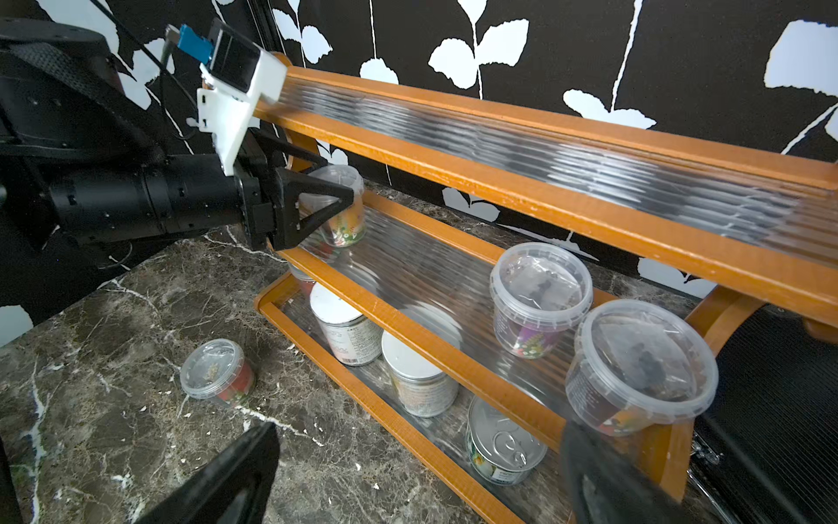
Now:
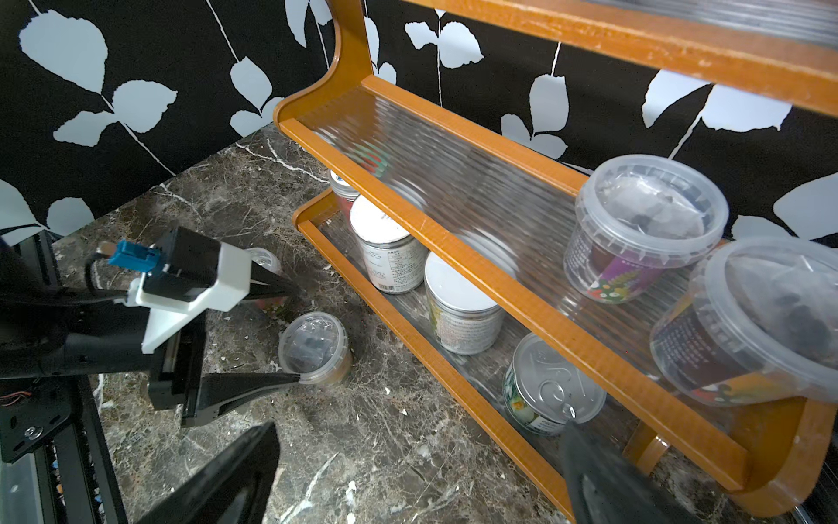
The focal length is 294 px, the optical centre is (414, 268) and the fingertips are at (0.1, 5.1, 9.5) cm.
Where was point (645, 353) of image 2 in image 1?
[563, 398]
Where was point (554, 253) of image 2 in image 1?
[490, 315]
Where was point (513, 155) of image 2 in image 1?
[451, 237]
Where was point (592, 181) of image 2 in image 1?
[498, 265]
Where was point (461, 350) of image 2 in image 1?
[424, 413]
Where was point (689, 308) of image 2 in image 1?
[578, 360]
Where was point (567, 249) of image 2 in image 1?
[494, 316]
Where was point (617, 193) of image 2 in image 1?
[519, 273]
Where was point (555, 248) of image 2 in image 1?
[487, 314]
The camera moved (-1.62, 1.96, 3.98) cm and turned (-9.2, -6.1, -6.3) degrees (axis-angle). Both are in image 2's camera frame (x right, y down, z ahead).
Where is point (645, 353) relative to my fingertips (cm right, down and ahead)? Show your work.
Match in image 1: (563, 398)
Lens distortion: small
Corrected for the turn = (563, 398) rotated by (9.2, 6.1, 6.3) degrees = (581, 367)
Parallax in x = 581 - 645 = -64 px
Pixels from centre = 581 - 414 = 167 px
Depth = (focal length * move right - pixels from centre * move ahead) / parallax = (294 * (-1.62) - 167 * 3.98) / (-64) = (-476.28 - 664.66) / (-64) = -1140.94 / (-64) = 17.8 cm
Right of the camera ~ 14.0 cm
Down from the camera ~ 4.8 cm
Offset = (right, down, depth) - fingertips = (14.0, 4.8, 17.8) - (0.1, 5.1, 9.5) = (13.9, -0.3, 8.3) cm
Between the fingers? no
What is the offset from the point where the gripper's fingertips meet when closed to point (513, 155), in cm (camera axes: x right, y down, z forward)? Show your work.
Match in image 1: (451, 237)
Lens distortion: small, but non-square pixels can throw off triangulation
Depth ~ 28.3 cm
Right of the camera ~ 9.5 cm
Down from the camera ~ -10.2 cm
Offset = (right, down, depth) - fingertips = (9.5, -10.2, 28.3) - (0.1, 5.1, 9.5) = (9.4, -15.3, 18.8) cm
Between the fingers? no
